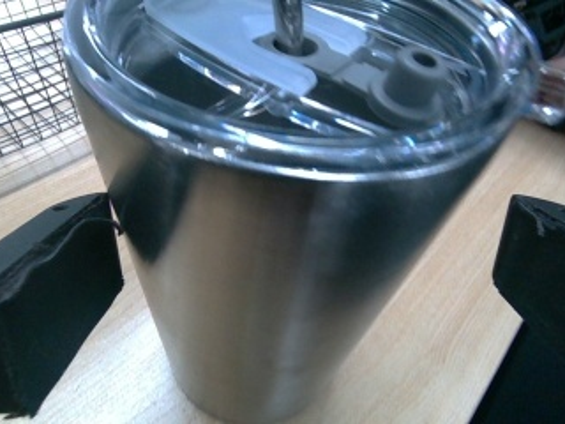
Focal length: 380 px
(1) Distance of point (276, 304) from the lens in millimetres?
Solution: 89 mm
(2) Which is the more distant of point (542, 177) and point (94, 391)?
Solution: point (542, 177)
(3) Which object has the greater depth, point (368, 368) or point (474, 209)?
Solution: point (474, 209)
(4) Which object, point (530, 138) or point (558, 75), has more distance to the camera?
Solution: point (530, 138)
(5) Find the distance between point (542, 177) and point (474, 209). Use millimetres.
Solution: 86 mm
